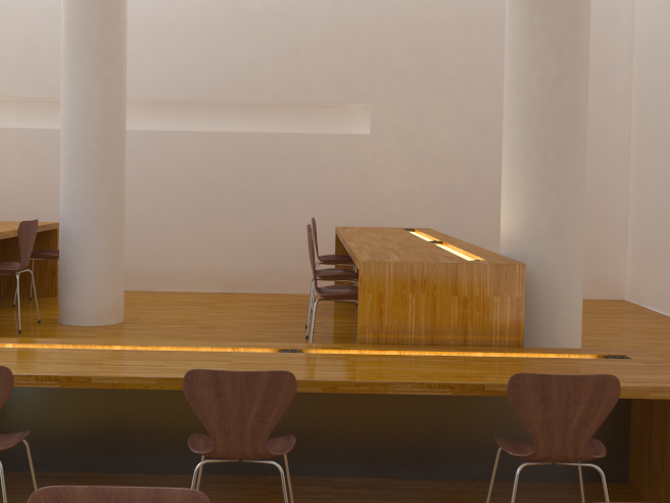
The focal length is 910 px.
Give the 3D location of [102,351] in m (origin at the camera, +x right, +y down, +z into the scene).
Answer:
(-0.99, 0.42, 3.84)

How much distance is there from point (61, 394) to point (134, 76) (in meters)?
4.17

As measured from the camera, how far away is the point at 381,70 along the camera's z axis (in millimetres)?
7706

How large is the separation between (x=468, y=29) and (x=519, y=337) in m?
4.19

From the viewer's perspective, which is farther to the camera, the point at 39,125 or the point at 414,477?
the point at 39,125

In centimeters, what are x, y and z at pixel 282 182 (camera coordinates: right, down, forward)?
(-45, -59, 775)

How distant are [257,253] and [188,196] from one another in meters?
0.77

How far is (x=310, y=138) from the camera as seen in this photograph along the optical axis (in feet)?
25.4

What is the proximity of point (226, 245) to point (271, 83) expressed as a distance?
1446 mm

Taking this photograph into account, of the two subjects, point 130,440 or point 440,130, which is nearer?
point 130,440

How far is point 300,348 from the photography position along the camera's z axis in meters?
4.03

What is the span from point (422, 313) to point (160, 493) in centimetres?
242

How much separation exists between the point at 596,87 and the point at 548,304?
375 centimetres

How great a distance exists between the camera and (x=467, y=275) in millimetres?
4174

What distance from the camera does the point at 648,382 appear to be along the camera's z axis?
3496mm

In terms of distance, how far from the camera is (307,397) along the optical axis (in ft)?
13.6

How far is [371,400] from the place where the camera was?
4.15 m

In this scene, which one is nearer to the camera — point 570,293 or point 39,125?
point 570,293

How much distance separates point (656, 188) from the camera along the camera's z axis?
726cm

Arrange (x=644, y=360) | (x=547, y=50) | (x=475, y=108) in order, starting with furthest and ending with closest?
(x=475, y=108)
(x=547, y=50)
(x=644, y=360)

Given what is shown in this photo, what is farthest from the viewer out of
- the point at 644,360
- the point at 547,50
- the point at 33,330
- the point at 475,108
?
the point at 475,108

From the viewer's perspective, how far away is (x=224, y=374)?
10.1ft

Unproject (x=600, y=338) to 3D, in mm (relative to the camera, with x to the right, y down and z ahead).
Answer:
(1685, 553, 5871)
